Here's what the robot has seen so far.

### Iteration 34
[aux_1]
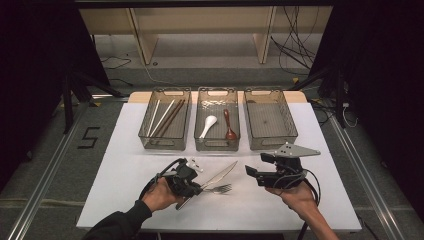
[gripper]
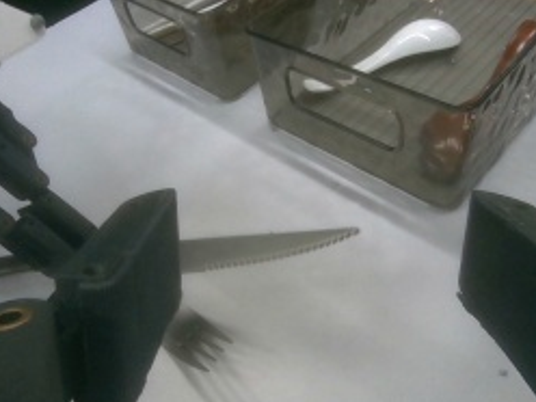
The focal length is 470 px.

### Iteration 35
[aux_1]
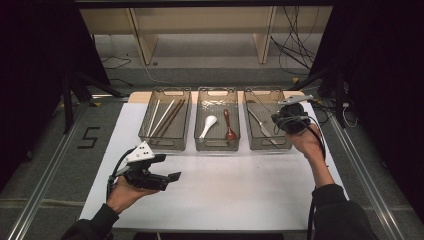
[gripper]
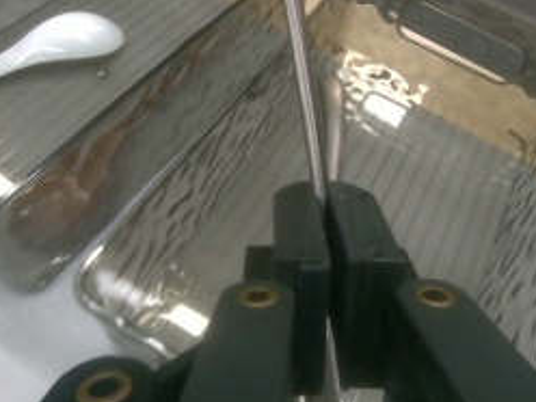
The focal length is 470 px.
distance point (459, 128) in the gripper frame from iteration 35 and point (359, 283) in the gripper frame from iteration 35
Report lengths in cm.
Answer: It's about 27.6cm.
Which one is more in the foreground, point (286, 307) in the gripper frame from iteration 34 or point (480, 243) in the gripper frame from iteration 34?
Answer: Point (480, 243) in the gripper frame from iteration 34, I think.
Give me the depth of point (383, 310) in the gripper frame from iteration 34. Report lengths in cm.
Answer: 23.7cm, roughly.
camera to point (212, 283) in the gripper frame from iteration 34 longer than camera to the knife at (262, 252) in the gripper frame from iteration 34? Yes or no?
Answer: yes
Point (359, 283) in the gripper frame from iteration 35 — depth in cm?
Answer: Around 7.5cm.
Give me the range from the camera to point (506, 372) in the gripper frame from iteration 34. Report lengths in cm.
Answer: Point (506, 372) in the gripper frame from iteration 34 sits about 20.7cm away.
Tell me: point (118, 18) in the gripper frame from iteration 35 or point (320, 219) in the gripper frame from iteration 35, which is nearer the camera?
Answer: Point (320, 219) in the gripper frame from iteration 35 is closest.
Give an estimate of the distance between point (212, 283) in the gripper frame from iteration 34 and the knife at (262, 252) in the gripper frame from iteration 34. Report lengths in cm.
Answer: Straight line: 6.1cm.
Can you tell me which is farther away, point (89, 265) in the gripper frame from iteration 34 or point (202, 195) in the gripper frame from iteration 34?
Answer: Point (202, 195) in the gripper frame from iteration 34 is more distant.
